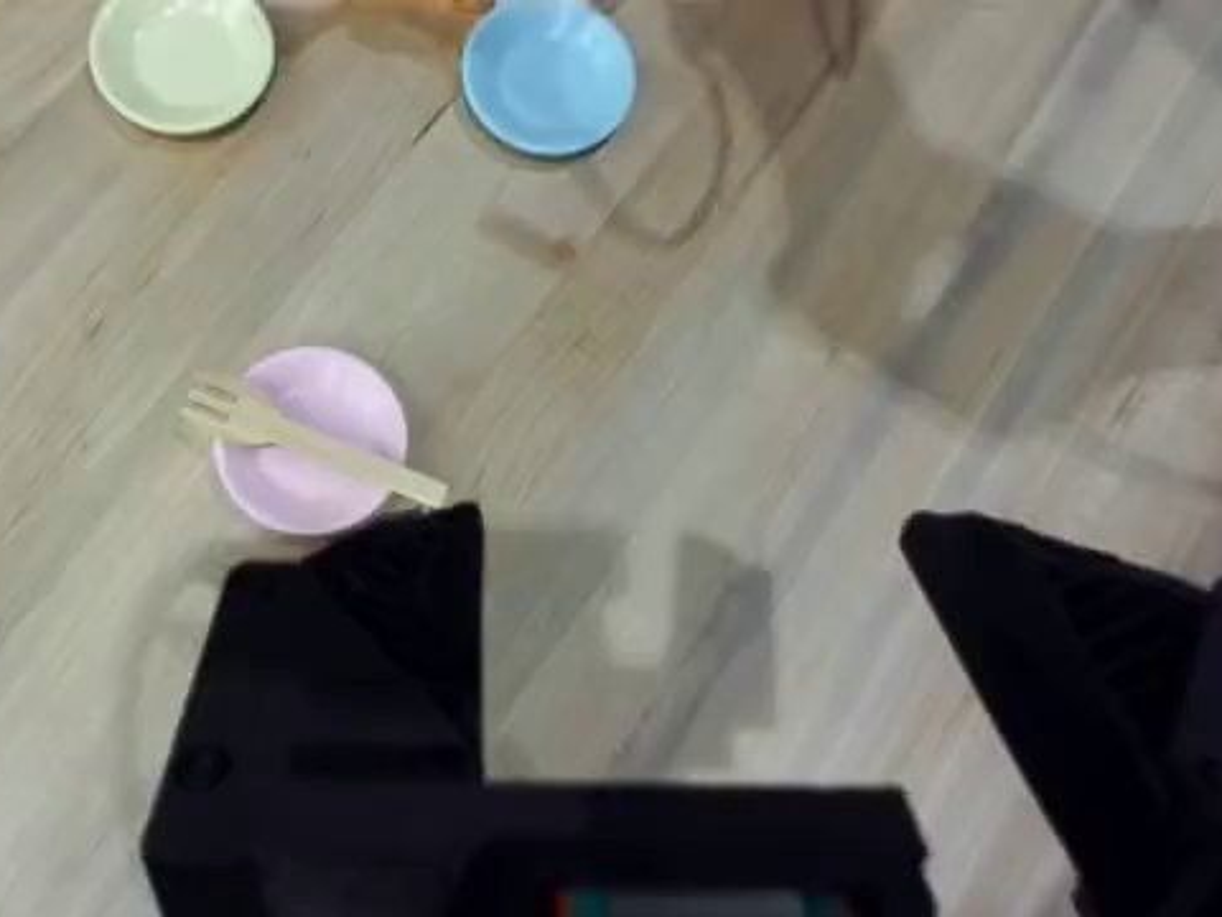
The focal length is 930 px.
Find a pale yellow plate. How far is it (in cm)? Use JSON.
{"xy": [179, 52], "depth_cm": 41.5}
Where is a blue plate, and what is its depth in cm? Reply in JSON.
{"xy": [548, 64], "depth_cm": 42.9}
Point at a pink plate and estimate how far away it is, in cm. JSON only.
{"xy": [322, 383], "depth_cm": 39.2}
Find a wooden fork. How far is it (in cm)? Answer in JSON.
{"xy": [230, 411], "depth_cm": 38.2}
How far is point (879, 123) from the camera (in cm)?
44.3
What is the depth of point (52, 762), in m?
0.364
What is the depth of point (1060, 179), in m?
0.446
